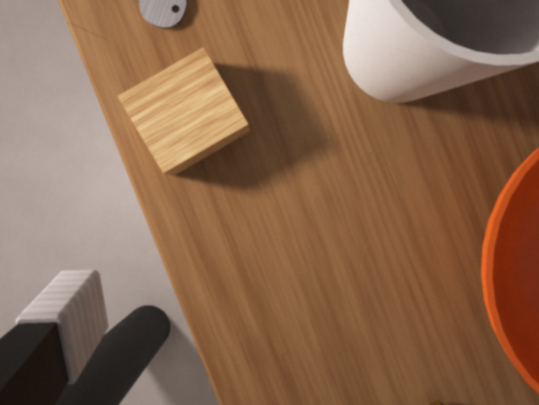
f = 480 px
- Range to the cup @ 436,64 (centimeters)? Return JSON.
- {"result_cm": 15.2}
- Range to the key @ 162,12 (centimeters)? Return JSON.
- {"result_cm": 24.1}
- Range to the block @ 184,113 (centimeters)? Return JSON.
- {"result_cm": 22.2}
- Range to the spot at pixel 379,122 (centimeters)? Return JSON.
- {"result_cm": 25.2}
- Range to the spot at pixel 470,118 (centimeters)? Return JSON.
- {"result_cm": 25.4}
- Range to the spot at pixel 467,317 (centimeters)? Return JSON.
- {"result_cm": 25.7}
